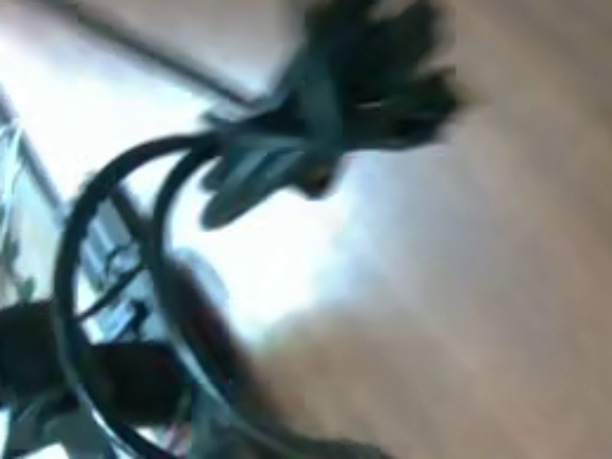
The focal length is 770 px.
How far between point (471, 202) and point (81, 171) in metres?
0.39

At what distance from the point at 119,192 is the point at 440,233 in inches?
12.23

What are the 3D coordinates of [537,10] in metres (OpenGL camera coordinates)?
(0.145, 0.138, -0.461)

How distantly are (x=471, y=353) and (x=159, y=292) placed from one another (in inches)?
9.90

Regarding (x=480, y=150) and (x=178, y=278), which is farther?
(x=178, y=278)

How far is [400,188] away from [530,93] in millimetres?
108

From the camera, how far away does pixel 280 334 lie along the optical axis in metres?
0.57

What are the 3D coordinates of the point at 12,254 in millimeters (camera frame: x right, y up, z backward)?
(-756, -62, -2202)

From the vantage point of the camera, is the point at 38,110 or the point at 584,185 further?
the point at 38,110

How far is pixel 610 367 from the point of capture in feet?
1.36

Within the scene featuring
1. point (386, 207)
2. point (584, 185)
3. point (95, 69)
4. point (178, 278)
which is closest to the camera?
point (584, 185)

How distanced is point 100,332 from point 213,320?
9.8cm

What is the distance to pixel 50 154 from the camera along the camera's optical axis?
2.474ft

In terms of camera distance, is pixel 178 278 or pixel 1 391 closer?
pixel 1 391

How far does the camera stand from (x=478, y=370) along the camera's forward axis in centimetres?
46.8

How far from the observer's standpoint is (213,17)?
0.64 meters

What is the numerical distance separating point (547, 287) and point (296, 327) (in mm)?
191

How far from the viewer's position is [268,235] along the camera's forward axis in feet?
1.91

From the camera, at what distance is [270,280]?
579 mm

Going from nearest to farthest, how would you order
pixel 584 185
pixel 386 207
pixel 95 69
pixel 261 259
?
pixel 584 185 → pixel 386 207 → pixel 261 259 → pixel 95 69

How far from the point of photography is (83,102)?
0.73 m

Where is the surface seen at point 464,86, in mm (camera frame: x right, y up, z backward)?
(104, 94, -490)

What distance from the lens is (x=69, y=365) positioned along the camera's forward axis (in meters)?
0.47
